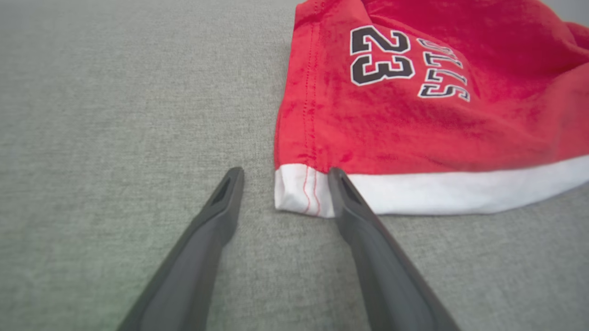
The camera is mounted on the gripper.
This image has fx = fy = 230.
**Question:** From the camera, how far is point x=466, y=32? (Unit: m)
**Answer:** 0.147 meters

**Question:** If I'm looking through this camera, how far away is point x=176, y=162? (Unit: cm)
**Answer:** 10.2 centimeters

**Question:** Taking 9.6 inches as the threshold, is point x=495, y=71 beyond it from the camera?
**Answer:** no

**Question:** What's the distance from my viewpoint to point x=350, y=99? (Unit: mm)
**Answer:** 123 millimeters

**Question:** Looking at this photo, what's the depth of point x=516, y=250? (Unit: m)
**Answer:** 0.097 meters

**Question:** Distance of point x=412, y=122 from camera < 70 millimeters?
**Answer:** no

